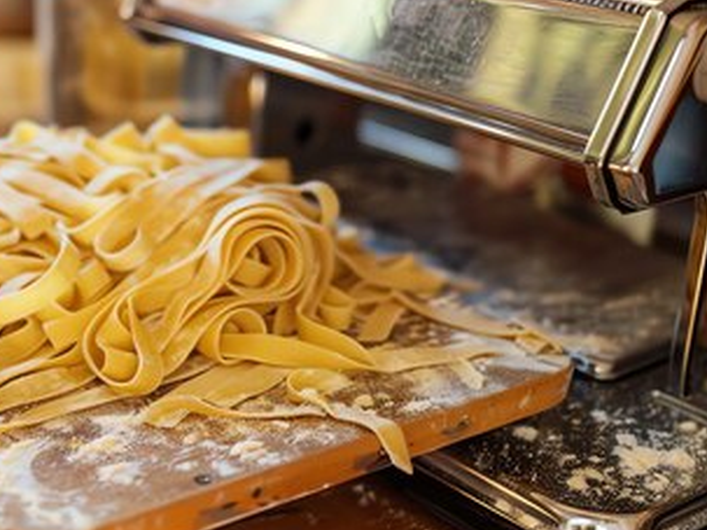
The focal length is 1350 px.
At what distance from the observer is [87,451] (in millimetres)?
711

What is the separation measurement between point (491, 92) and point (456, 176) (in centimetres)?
43

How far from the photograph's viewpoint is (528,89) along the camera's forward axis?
0.79m

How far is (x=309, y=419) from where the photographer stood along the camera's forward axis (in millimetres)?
753

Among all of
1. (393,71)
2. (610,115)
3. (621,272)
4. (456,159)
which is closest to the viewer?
(610,115)

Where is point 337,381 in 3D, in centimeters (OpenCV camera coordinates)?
(-1, 7, 79)

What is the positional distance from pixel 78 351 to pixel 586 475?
0.31 m

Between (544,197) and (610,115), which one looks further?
(544,197)

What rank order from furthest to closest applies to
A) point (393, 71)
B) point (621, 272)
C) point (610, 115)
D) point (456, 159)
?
point (456, 159)
point (621, 272)
point (393, 71)
point (610, 115)

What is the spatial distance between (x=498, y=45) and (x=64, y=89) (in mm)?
694

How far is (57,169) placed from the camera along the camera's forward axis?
0.94 meters

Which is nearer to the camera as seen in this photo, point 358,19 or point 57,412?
point 57,412

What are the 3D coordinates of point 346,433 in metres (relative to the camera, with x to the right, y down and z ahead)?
(0.00, 0.09, 0.74)

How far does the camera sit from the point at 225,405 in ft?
2.50

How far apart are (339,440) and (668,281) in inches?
16.4

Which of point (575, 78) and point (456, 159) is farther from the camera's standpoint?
point (456, 159)

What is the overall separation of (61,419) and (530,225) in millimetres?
522

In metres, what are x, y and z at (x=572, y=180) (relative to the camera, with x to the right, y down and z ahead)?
(0.19, -0.08, 1.23)

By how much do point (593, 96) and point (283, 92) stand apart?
428 millimetres

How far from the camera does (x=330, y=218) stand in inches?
36.1

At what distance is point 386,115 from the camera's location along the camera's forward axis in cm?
147

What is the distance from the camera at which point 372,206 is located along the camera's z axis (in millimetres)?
1158

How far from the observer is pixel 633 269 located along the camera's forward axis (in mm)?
1075
